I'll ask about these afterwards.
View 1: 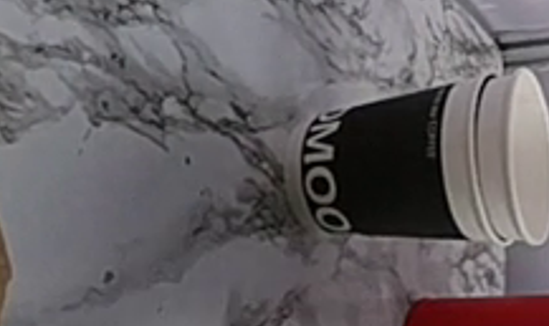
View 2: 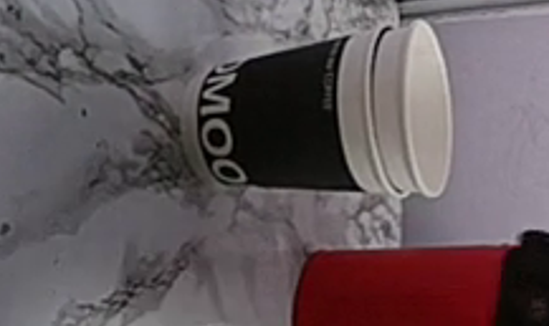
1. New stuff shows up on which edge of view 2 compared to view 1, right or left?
right
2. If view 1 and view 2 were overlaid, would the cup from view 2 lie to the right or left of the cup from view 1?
left
